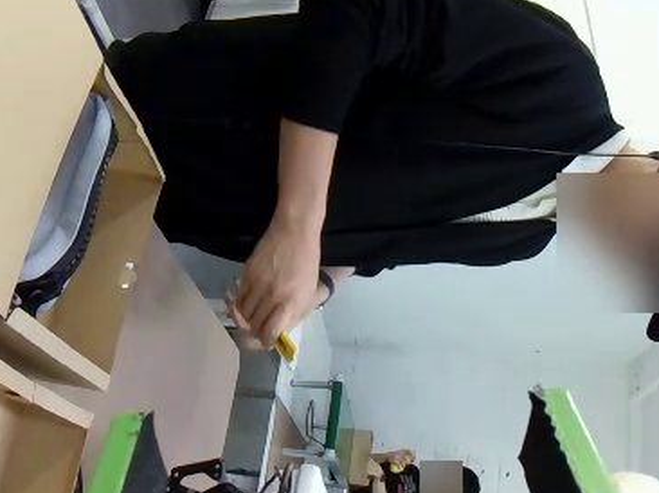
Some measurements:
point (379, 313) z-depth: 3.96 m
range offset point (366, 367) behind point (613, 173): 3.39 m
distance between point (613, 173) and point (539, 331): 3.30 m
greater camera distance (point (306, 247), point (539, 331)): Point (539, 331)
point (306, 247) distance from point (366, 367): 3.57 m
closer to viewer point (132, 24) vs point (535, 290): Point (132, 24)
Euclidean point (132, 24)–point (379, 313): 2.40 m
